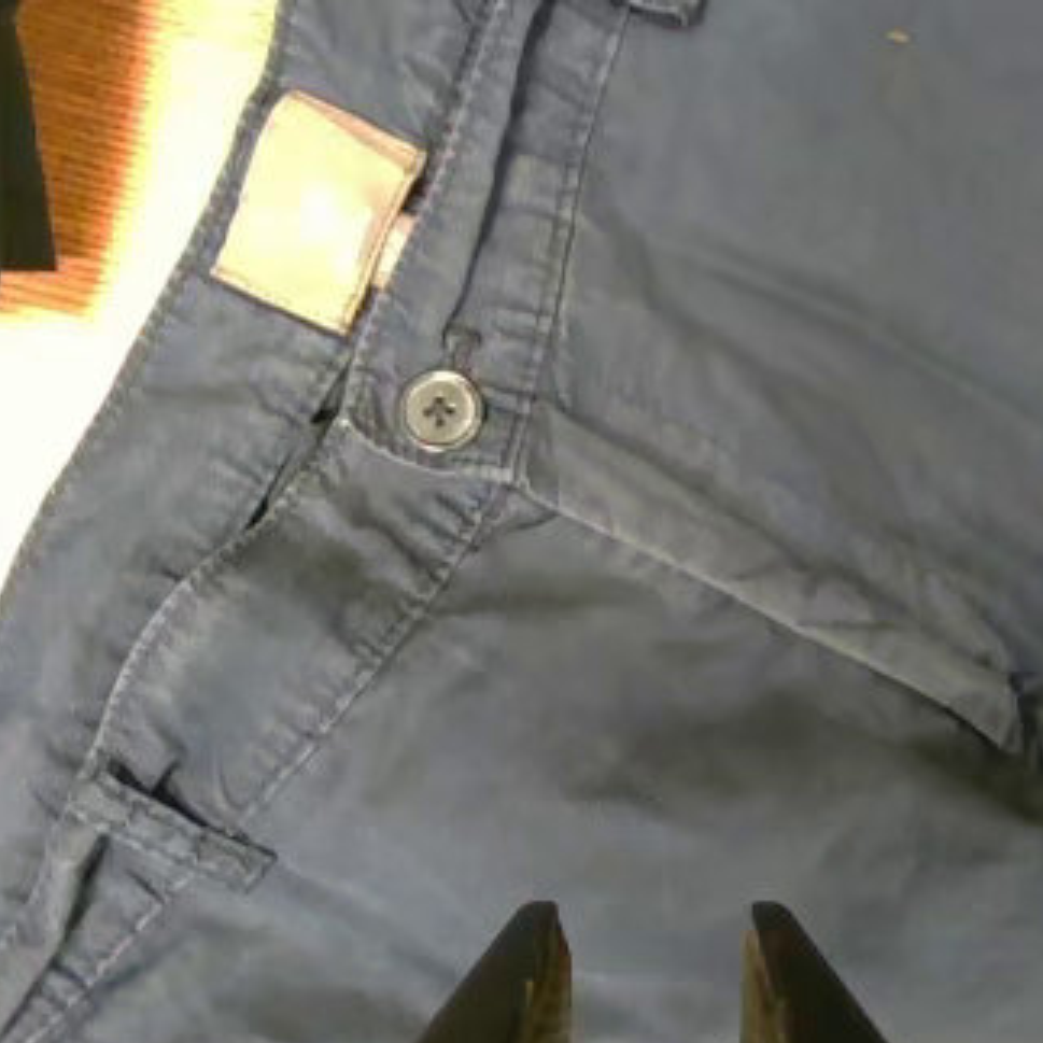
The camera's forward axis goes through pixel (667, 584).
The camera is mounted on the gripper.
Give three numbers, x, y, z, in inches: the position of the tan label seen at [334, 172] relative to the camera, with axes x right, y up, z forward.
(-2.7, 3.4, 8.6)
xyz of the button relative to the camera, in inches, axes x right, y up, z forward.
(-1.9, 1.6, 9.0)
